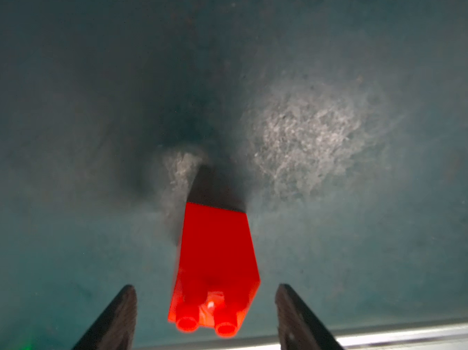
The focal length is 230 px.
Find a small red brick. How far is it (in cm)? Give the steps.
Pixel: (214, 257)
Opposite edges: (178, 266), (259, 279)
Size in the image = sqrt((259 - 178)^2 + (279 - 266)^2) = 82 px
True size: about 3.0 cm
Distance = focal length * true size / size in the image = 230 * 3.0 / 82 = 8.4 cm
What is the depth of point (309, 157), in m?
0.10
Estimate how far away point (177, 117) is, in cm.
9.6
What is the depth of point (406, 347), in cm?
17.1
